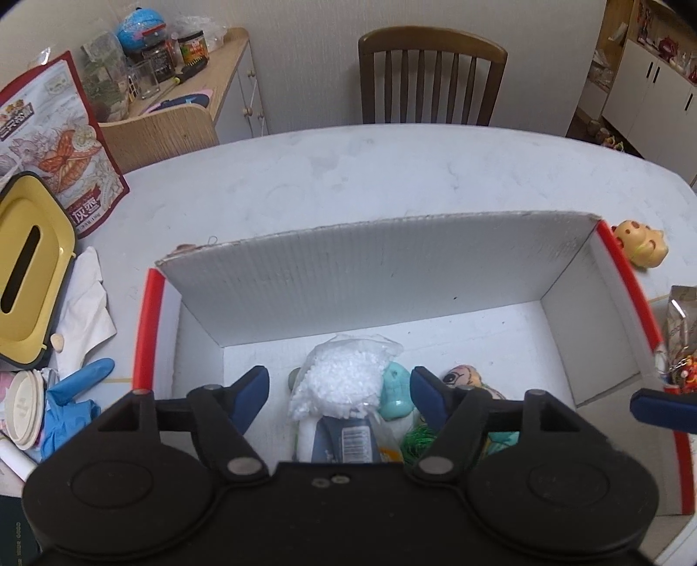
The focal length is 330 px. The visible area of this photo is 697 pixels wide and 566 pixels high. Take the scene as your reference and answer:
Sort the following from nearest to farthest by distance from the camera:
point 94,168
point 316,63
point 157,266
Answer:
point 157,266 < point 94,168 < point 316,63

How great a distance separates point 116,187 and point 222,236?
18.8 centimetres

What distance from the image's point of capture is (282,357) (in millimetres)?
225

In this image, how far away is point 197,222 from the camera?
30.0 cm

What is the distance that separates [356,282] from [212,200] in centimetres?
21.7

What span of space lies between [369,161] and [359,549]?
0.35 m

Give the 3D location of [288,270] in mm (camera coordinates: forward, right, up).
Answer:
(169, -29, 13)

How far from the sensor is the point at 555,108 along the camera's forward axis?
0.93 m

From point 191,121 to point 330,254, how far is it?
0.33 m

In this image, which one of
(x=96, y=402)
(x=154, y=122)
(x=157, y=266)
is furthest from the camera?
(x=154, y=122)

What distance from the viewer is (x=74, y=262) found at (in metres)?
0.27

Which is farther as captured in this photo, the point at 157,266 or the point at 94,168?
the point at 94,168

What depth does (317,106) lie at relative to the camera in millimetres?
898

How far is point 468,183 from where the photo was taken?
0.32m

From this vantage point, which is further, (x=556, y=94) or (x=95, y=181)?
(x=556, y=94)

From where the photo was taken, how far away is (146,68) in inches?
17.61

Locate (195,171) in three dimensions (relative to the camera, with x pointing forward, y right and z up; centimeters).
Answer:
(34.5, -17.9, 15.1)

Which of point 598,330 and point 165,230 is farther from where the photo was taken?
point 165,230

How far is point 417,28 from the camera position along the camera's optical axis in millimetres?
616

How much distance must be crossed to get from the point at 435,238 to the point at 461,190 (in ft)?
0.60

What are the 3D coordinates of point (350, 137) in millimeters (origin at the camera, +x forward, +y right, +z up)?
(361, 9, 192)

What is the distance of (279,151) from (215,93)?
0.692 ft

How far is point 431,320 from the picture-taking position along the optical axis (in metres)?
0.23
